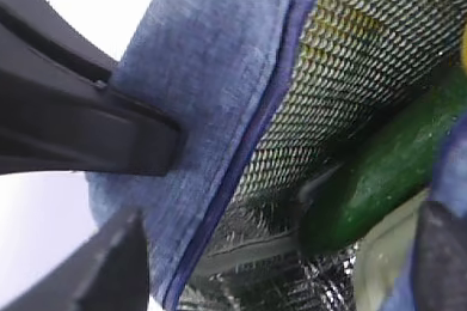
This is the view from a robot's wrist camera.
**Range to the cucumber at column 393, row 170? Answer in cm. Roughly is fine.**
roughly 26cm

**I'm aiming for the cucumber at column 393, row 170: left or right from here?**
right

